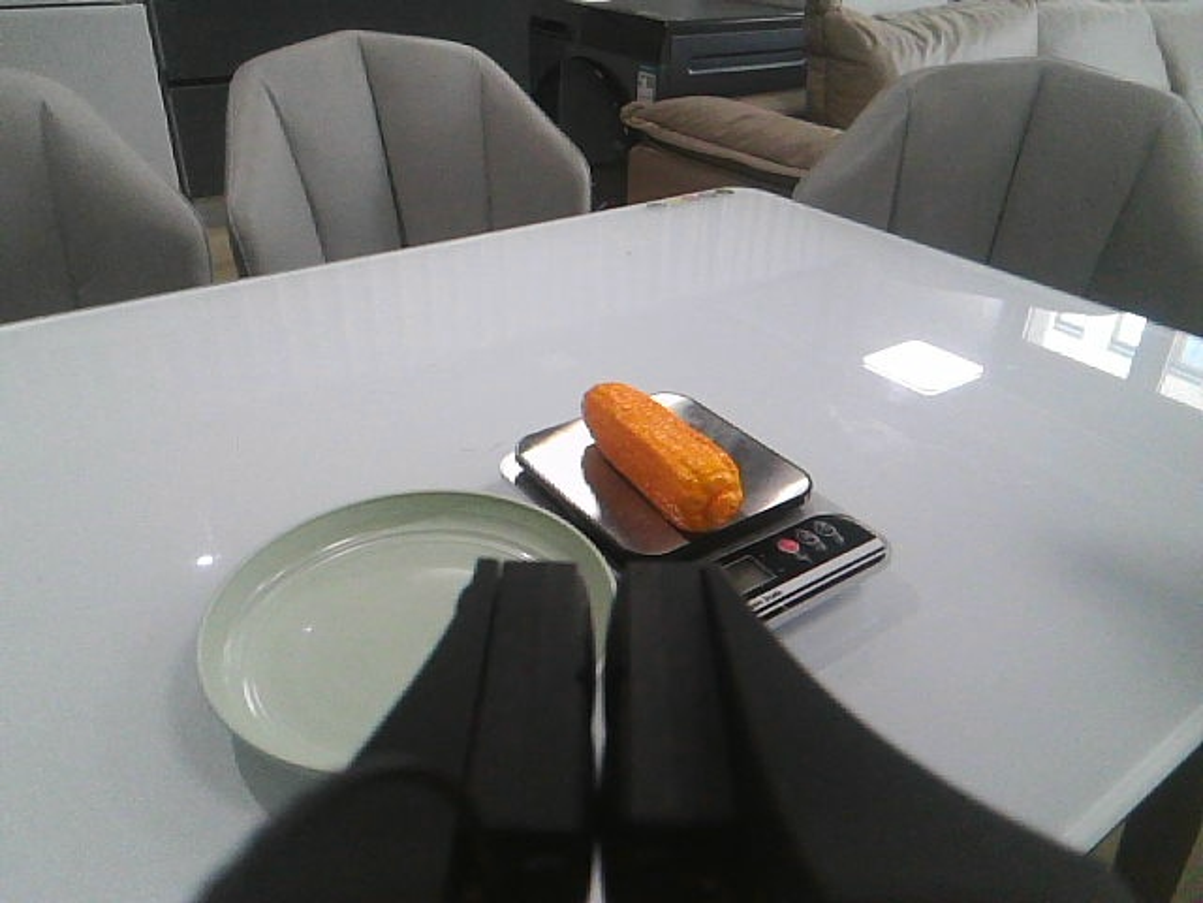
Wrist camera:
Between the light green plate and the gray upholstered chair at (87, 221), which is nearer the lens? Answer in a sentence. Of the gray upholstered chair at (87, 221) and the light green plate, the lower depth value goes to the light green plate.
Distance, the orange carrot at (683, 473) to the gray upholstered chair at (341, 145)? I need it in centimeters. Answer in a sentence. The actual distance between the orange carrot at (683, 473) and the gray upholstered chair at (341, 145) is close to 91.6 centimeters.
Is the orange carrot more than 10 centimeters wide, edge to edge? Nope
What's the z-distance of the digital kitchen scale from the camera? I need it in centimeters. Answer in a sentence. In this image, the depth of the digital kitchen scale is roughly 50.4 centimeters.
